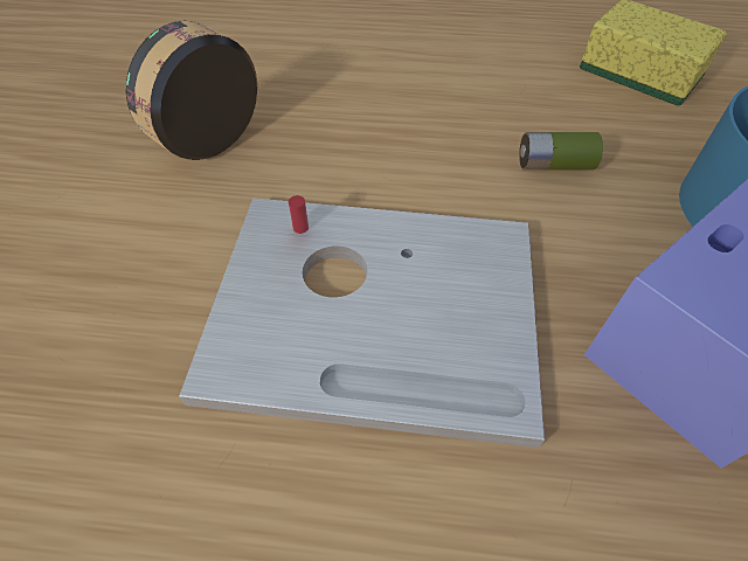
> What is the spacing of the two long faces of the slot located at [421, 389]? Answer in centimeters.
Roughly 1.8cm
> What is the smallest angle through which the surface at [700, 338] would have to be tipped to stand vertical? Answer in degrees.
Roughly 0 deg
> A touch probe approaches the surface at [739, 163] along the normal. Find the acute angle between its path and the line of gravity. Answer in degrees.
Roughly 89 deg
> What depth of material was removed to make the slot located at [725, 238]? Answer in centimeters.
Roughly 1.4cm
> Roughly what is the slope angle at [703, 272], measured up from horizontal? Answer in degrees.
Roughly 0 deg
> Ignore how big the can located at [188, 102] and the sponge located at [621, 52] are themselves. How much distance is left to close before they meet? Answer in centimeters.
Roughly 27.3cm
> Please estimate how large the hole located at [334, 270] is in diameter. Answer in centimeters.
Roughly 3.8cm
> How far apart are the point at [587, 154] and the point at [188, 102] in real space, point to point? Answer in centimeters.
Roughly 26.6cm
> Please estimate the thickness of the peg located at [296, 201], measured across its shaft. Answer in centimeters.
Roughly 1.0cm
